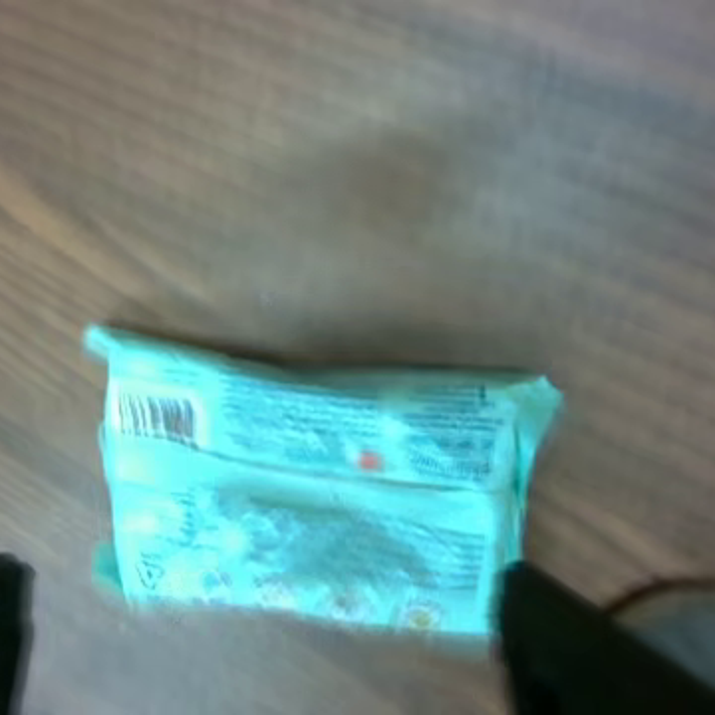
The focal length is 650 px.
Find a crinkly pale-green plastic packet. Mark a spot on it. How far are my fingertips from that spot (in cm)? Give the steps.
Where the fingertips would meet: at (275, 590), depth ≈ 9.5 cm
Crinkly pale-green plastic packet: at (318, 487), depth ≈ 17.2 cm
Forward = object depth - fingertip depth = 17.2 - 9.5 = 7.7 cm
Right of the fingertips ≈ 1.1 cm
Down from the fingertips ≈ 0.1 cm
Straight-line distance = √(forward² + right² + down²) = √(7.7² + 1.1² + 0.1²) = 7.8 cm
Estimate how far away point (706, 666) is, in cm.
18.0
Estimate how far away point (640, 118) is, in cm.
16.1
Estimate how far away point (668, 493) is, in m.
0.175
